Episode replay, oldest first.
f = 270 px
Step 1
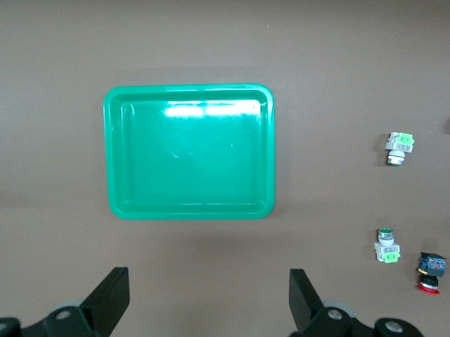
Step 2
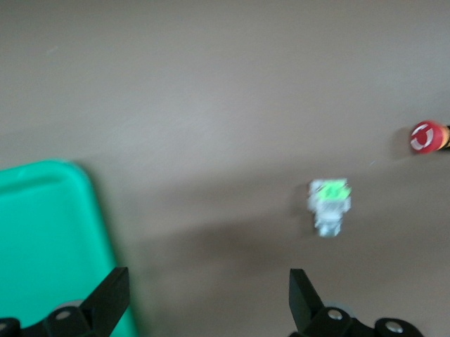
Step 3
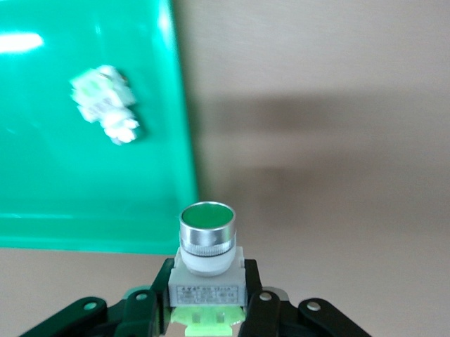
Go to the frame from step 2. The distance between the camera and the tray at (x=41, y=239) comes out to 12.1 inches.
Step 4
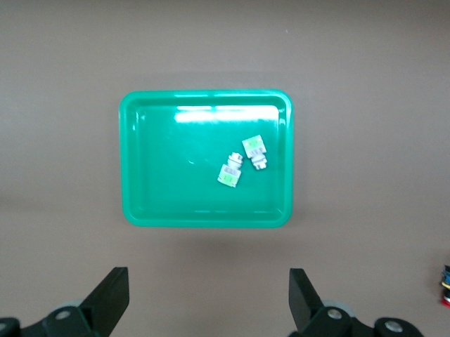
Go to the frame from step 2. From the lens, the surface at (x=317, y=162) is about 13.0 inches away.
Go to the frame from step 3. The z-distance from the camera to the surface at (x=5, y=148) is 11.5 inches.
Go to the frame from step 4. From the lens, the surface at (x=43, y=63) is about 21.9 inches away.
